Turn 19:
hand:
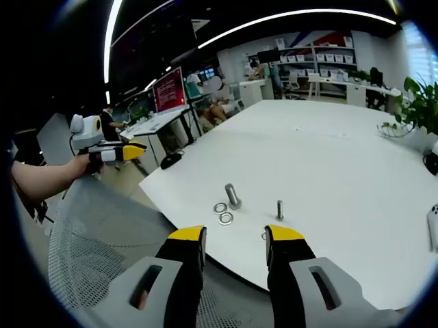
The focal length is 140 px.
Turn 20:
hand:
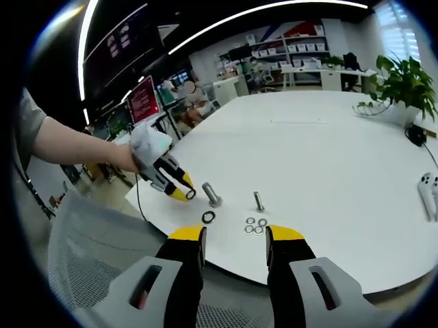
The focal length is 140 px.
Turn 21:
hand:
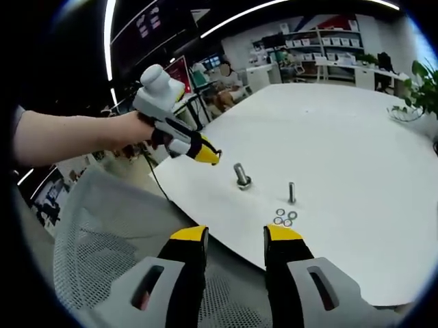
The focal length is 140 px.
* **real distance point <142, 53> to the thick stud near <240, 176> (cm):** 528
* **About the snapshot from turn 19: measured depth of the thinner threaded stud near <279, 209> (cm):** 26
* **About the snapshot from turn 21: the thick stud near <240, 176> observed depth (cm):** 33
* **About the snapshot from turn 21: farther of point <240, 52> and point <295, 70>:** point <240, 52>
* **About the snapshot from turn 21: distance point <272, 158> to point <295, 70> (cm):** 455
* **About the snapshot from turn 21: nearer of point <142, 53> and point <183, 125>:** point <183, 125>
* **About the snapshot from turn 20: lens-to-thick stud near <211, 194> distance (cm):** 34
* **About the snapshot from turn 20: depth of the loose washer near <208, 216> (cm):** 33
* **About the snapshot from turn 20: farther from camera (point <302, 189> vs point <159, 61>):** point <159, 61>
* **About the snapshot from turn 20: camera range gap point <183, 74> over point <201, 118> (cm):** 215
